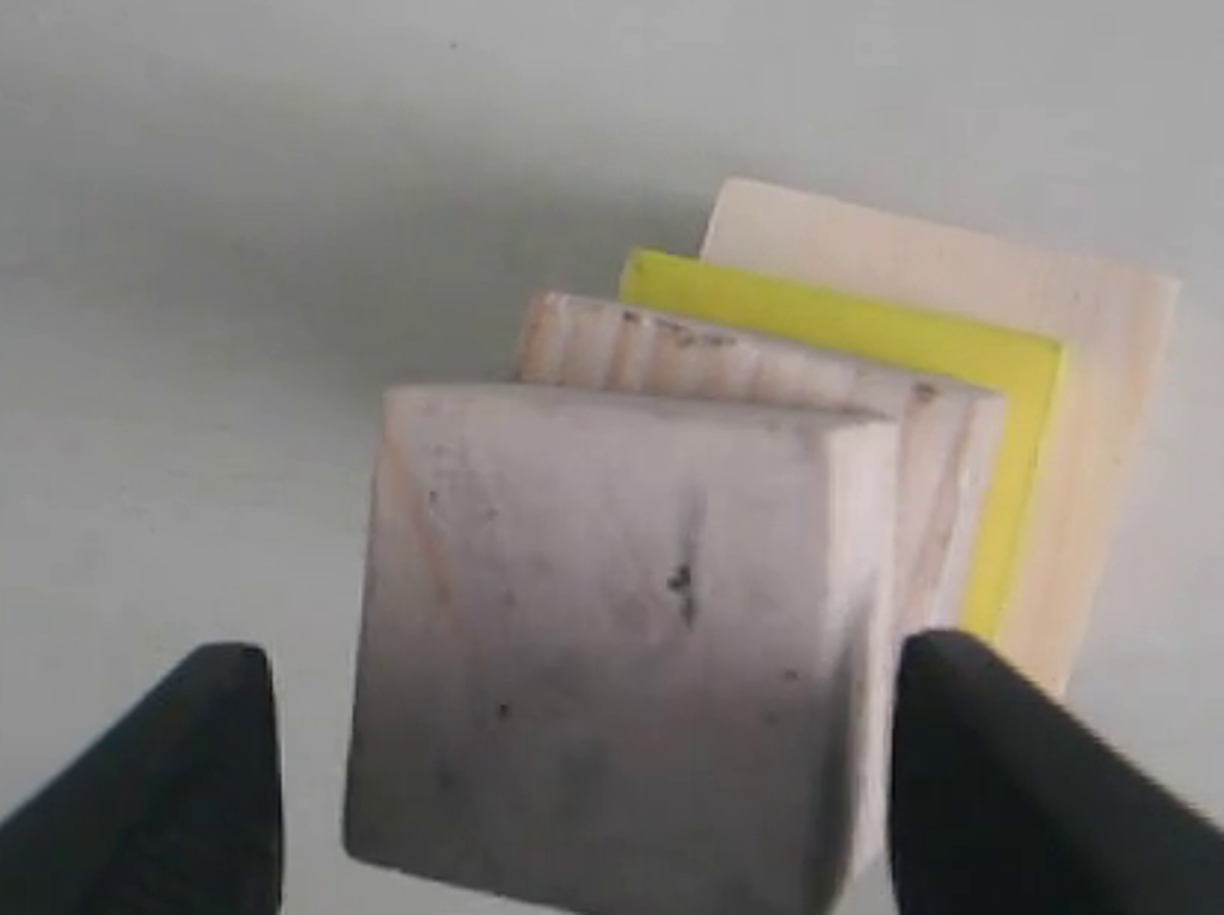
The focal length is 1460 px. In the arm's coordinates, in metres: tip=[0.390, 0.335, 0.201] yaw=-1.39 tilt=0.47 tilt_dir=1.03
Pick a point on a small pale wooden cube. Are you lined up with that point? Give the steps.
Small pale wooden cube: at (620, 611)
Going straight down, the gripper lands at: (586, 750)
Offset right in the image: about 0.003 m
Offset up in the image: about 0.012 m
Image right, in the arm's axes = (cos(yaw), sin(yaw)) = (cos(-1.39), sin(-1.39)) = (0.180, -0.984)
Image up, in the arm's axes = (-sin(yaw), cos(yaw)) = (0.984, 0.180)
Move = offset right * image right + offset up * image up = 0.003 * (0.180, -0.984) + 0.012 * (0.984, 0.180) = (0.012, -0.001) m
New position = tip + move = (0.390, 0.335) + (0.012, -0.001) = (0.402, 0.334) m
Length of the move = sqrt(0.012^2 + (-0.001)^2) = 0.012 m
Lined up (within 0.02 m)? 0.012 < 0.02, so yes
